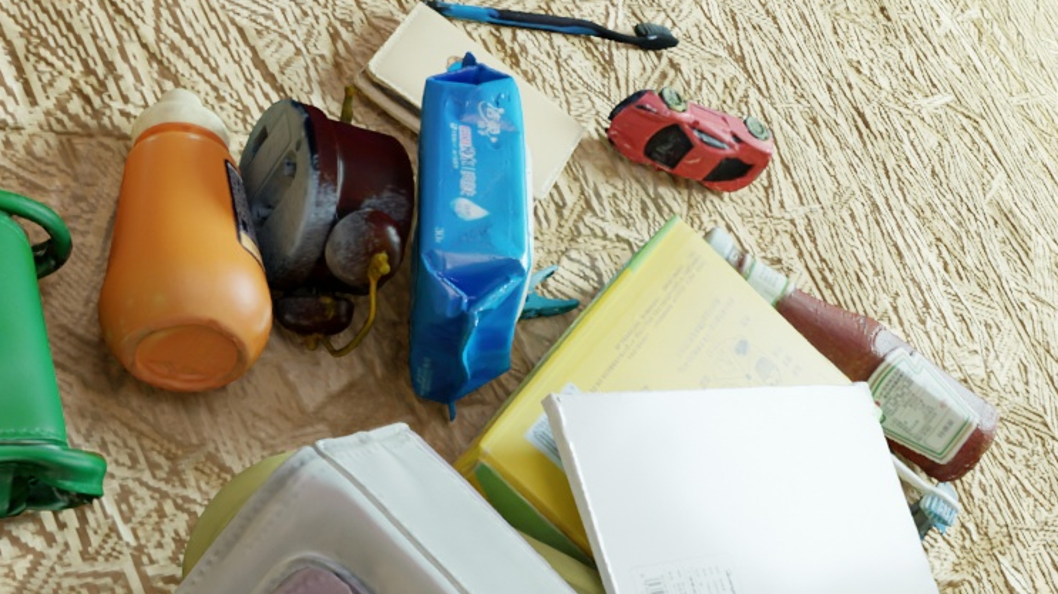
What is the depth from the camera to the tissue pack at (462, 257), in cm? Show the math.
Edge pixels: (472, 53), (453, 418)
Actual size across the view ≈ 17.1 cm
Size in pixels = √((472 - 453)² + (418 - 53)²) = 365 px
Focal length ≈ 1310 px
Depth = focal length × actual size / size in pixels = 1310 × 17.1 / 365 = 61.4 cm
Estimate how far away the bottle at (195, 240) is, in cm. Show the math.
Edge pixels: (142, 112), (211, 391)
Actual size across the view ≈ 12.2 cm
Size in pixels = √((211 - 142)² + (391 - 112)²) = 287 px
Depth = focal length × actual size / size in pixels = 1310 × 12.2 / 287 = 55.7 cm
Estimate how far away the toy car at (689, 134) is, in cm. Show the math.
Edge pixels: (612, 110), (767, 166)
Actual size across the view ≈ 9.8 cm
Size in pixels = √((767 - 612)² + (166 - 110)²) = 165 px
Depth = focal length × actual size / size in pixels = 1310 × 9.8 / 165 = 77.8 cm
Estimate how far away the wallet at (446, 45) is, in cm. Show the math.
Edge pixels: (385, 40), (561, 173)
Actual size across the view ≈ 11.9 cm
Size in pixels = √((561 - 385)² + (173 - 40)²) = 221 px
Depth = focal length × actual size / size in pixels = 1310 × 11.9 / 221 = 70.5 cm
